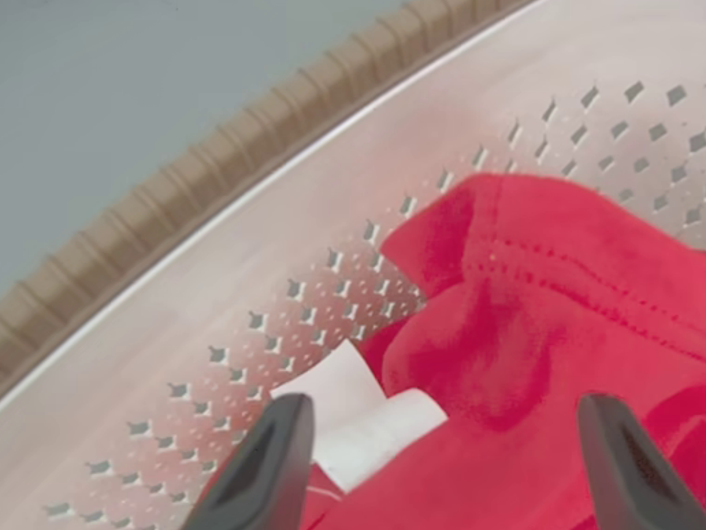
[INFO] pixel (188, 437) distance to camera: 18.8 cm
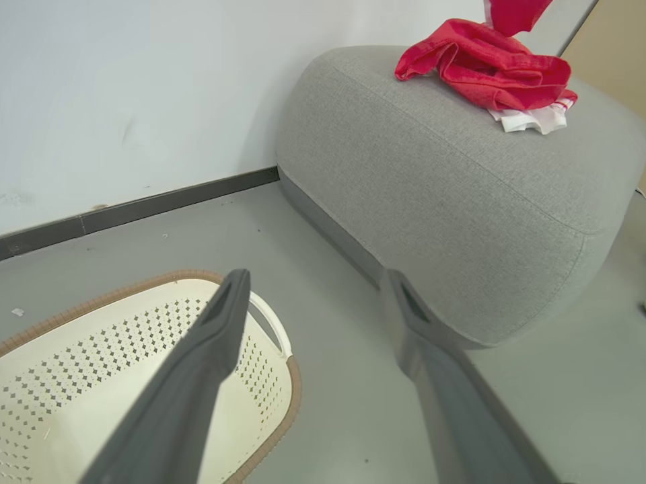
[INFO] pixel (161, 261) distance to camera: 58.0 cm
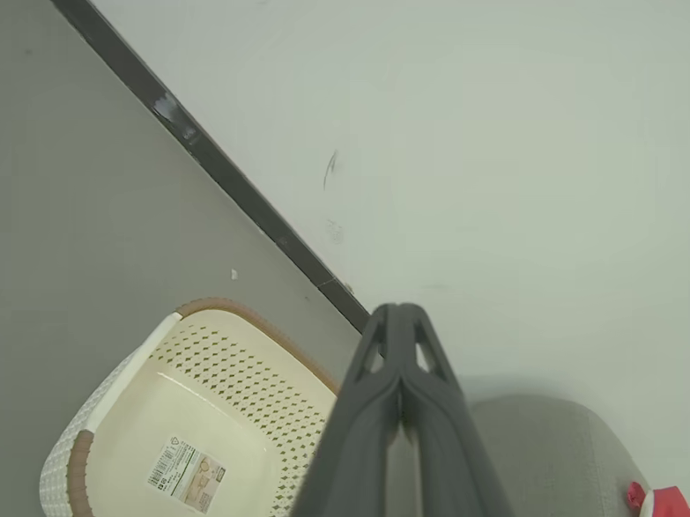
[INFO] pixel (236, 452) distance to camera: 53.9 cm
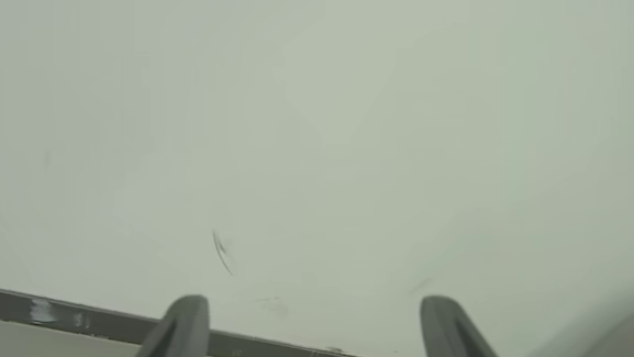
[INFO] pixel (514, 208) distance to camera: 62.6 cm
